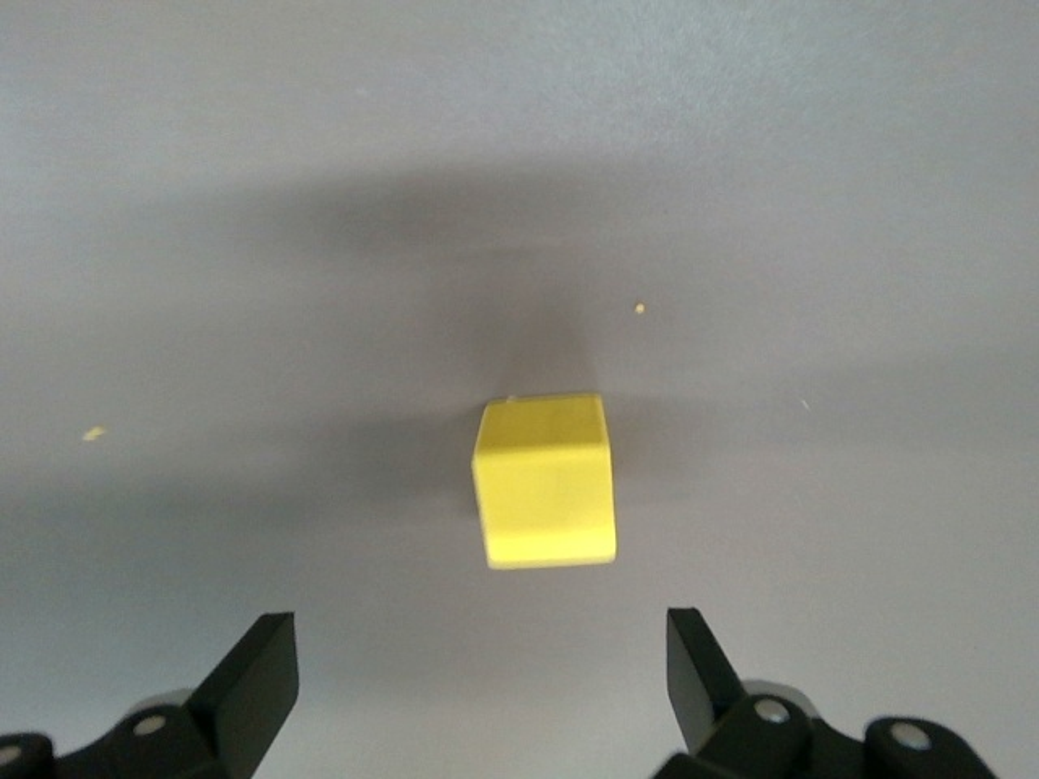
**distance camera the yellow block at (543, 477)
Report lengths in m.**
0.225 m

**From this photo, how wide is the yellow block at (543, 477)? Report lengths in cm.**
4.9 cm

